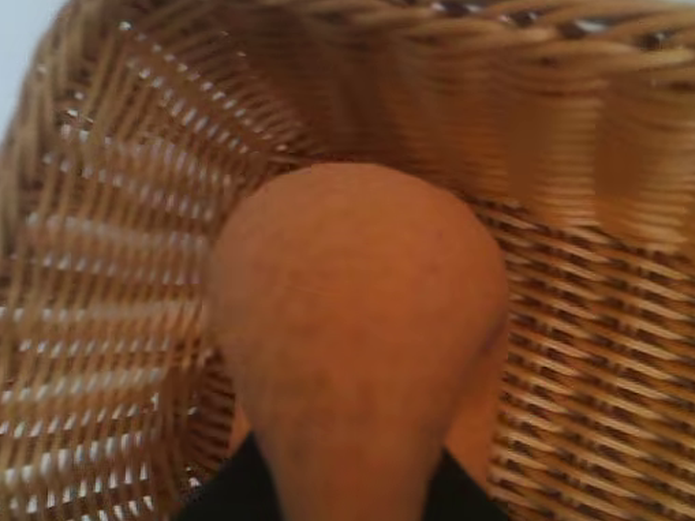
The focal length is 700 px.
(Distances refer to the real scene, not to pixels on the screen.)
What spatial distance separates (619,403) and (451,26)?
11.0 cm

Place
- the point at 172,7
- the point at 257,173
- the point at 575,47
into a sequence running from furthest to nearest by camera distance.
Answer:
the point at 257,173
the point at 172,7
the point at 575,47

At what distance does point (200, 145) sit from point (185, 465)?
0.340 ft

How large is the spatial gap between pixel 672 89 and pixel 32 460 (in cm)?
17.9

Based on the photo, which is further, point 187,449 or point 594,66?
point 187,449

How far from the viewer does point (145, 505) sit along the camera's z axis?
8.55 inches

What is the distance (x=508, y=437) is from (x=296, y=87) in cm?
11.3

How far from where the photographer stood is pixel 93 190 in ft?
0.59

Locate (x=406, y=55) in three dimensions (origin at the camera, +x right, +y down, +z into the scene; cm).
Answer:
(1.3, -4.5, 15.1)

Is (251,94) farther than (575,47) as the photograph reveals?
Yes

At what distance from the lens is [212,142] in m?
0.21

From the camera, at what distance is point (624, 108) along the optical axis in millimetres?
138

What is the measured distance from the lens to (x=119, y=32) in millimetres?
167

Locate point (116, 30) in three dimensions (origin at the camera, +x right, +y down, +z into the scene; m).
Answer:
(-0.055, -0.055, 0.166)

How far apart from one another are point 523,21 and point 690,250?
0.08 m

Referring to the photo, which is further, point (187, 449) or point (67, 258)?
point (187, 449)

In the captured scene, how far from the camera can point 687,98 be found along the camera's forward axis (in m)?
0.13

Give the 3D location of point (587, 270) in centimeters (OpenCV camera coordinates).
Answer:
(6.6, 0.3, 19.3)

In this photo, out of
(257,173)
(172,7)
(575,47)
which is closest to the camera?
(575,47)

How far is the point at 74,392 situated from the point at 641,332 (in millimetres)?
156

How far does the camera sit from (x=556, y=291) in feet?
0.64

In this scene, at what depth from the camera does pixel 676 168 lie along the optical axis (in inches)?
5.96

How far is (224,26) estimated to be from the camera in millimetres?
168
